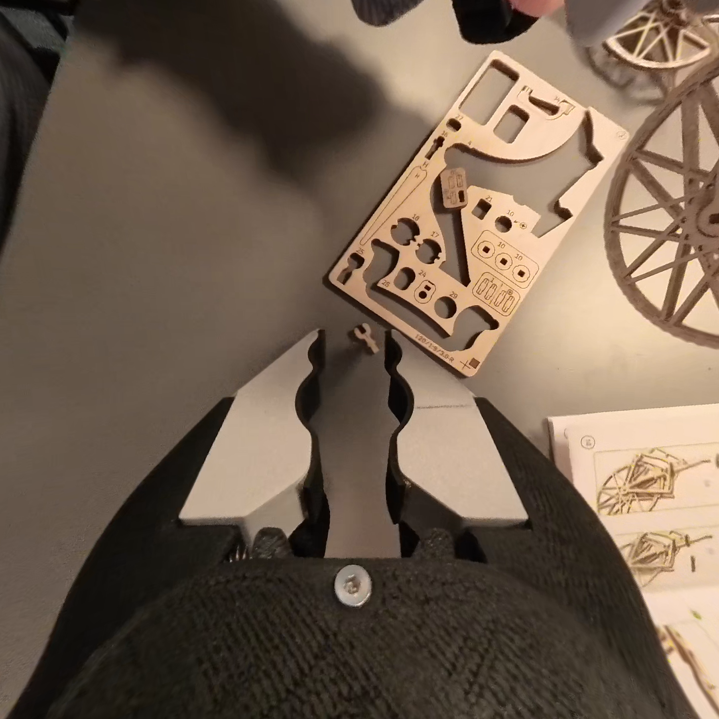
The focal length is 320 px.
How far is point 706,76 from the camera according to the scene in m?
0.073

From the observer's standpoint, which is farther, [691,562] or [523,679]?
[691,562]

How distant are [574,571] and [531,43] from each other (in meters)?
0.265

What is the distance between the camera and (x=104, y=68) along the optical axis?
17.3cm

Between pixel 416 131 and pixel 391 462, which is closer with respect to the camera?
pixel 391 462

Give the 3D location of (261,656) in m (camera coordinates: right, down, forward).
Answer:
(-0.013, 0.040, 0.042)

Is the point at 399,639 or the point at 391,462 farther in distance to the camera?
the point at 391,462

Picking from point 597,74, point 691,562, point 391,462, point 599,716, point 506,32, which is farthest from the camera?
point 597,74

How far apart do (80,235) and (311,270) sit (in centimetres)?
11.8

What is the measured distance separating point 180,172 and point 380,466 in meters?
0.185

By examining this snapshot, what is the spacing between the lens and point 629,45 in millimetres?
186

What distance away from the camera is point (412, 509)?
0.071m

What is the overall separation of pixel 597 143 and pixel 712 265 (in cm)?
14.5

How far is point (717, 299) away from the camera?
3.27 inches

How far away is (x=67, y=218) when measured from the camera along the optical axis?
164 mm

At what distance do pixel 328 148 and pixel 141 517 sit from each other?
18.7 cm

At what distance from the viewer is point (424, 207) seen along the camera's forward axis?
0.566 ft

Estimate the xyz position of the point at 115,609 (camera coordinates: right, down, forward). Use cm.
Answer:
(-3.9, 4.0, 5.0)

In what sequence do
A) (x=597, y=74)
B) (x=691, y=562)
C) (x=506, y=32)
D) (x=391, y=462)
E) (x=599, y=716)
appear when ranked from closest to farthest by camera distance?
1. (x=599, y=716)
2. (x=391, y=462)
3. (x=506, y=32)
4. (x=691, y=562)
5. (x=597, y=74)

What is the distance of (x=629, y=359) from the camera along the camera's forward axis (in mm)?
172

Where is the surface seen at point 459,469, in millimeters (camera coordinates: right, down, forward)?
(23, 25, 73)

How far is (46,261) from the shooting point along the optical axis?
0.161 metres

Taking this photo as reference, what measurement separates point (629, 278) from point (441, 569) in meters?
0.108
